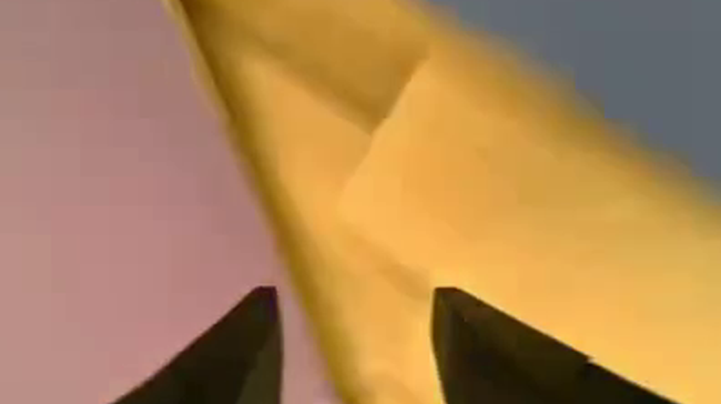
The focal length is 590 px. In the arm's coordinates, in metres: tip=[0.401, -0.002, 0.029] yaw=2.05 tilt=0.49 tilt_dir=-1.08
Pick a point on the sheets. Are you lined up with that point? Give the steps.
Sheets: pixel (355, 313)
Going straight down, the gripper lands at: (423, 252)
Gap right in the image ≈ -0.016 m
Gap up in the image ≈ -0.021 m
Image right, in the arm's axes = (cos(yaw), sin(yaw)) = (cos(2.05), sin(2.05)) = (-0.461, 0.887)
Image up, in the arm's axes = (-sin(yaw), cos(yaw)) = (-0.887, -0.461)
Move = gap right * image right + gap up * image up = -0.016 * (-0.461, 0.887) + (-0.021) * (-0.887, -0.461) = (0.026, -0.005) m
Goal = tip + move = (0.401, -0.002) + (0.026, -0.005) = (0.427, -0.007) m
Distance to move = sqrt(0.026^2 + (-0.005)^2) = 0.026 m
Lined up (within 0.02 m)? 0.026 >= 0.02, so no
